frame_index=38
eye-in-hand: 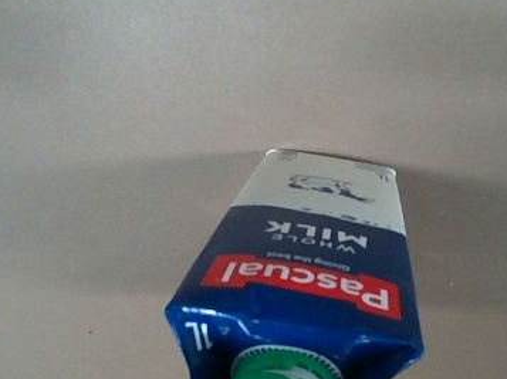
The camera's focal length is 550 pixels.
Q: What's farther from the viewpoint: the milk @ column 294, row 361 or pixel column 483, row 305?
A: Pixel column 483, row 305 is the more distant one.
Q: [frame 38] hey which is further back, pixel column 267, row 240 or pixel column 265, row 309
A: I think pixel column 267, row 240.
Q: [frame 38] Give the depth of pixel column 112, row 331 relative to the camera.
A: The depth is 38.0 centimeters.
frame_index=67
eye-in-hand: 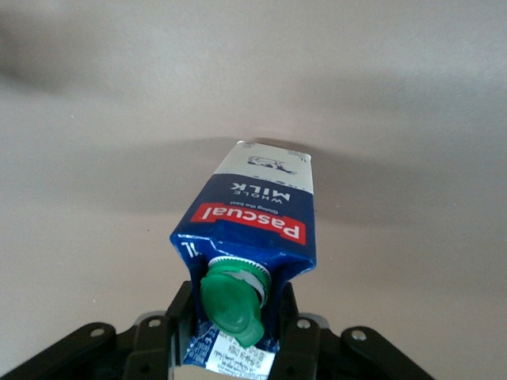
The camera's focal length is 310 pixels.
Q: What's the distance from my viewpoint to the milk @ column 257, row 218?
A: The camera is 16.6 centimeters from the milk @ column 257, row 218.
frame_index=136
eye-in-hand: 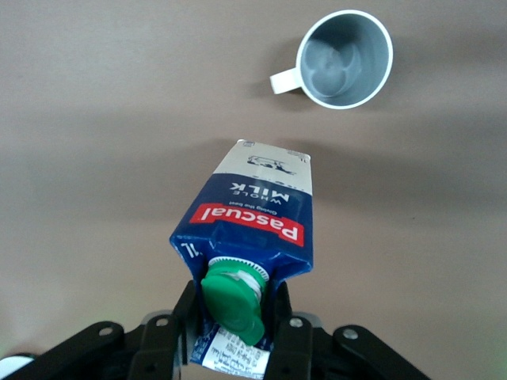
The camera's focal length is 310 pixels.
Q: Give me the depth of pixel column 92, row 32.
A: About 36.7 centimeters from the camera.
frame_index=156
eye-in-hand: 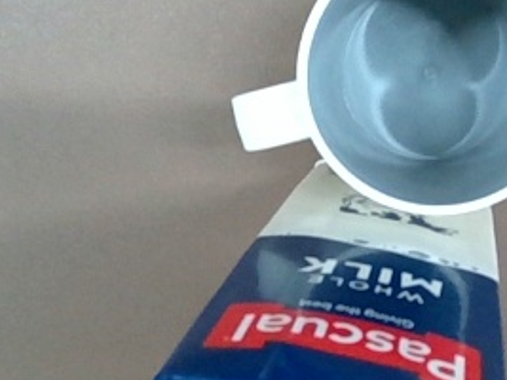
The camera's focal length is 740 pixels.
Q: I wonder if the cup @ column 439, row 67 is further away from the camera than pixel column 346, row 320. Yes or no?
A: yes
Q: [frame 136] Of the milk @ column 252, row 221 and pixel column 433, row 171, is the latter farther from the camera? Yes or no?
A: yes
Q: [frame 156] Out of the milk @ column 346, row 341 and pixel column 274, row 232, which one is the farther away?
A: pixel column 274, row 232
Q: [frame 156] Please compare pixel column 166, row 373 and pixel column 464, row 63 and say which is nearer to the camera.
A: Pixel column 166, row 373 is nearer.
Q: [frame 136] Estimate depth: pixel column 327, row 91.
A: 36.7 centimeters.
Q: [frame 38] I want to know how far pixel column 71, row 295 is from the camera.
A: Roughly 37.7 centimeters from the viewpoint.
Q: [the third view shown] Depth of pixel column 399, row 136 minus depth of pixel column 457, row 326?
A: -9.7 centimeters.
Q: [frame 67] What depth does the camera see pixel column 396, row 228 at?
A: Approximately 37.5 centimeters.
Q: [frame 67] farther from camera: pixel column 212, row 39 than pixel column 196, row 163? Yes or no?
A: no
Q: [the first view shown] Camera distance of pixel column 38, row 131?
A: It's 34.6 centimeters away.
